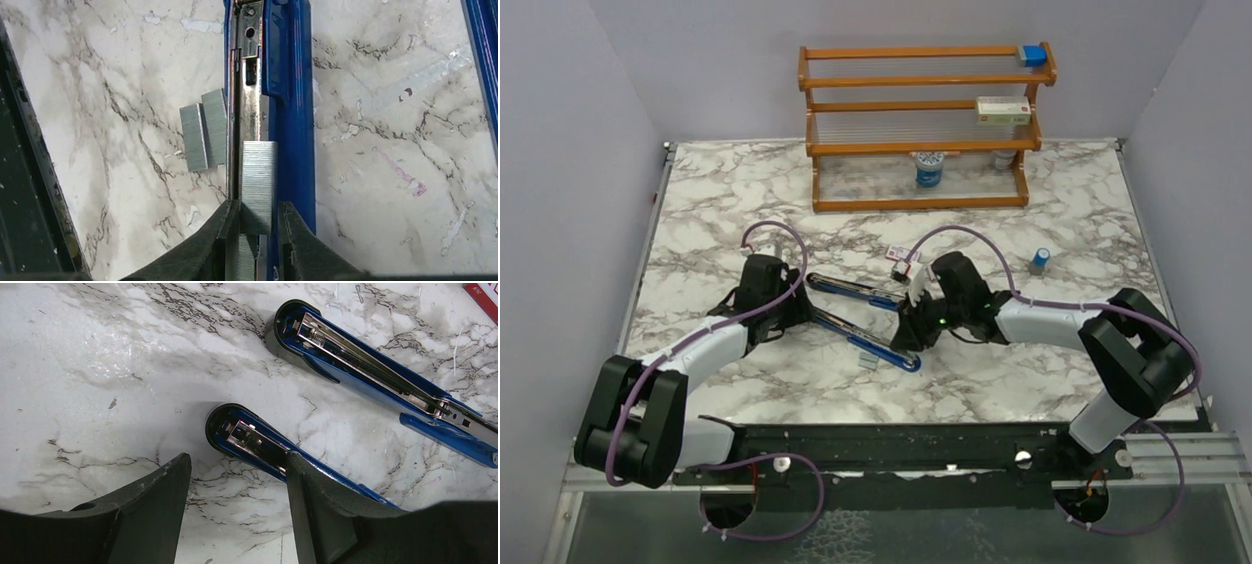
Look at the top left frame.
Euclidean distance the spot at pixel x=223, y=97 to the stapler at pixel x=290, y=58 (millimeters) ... 40
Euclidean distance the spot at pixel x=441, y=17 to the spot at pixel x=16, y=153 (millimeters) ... 277
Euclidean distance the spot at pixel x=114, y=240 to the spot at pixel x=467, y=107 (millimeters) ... 197
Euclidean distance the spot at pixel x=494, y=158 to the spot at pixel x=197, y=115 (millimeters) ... 130
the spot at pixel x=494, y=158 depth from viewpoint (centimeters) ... 14
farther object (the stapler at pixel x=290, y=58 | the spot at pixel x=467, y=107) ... stapler at pixel x=290, y=58
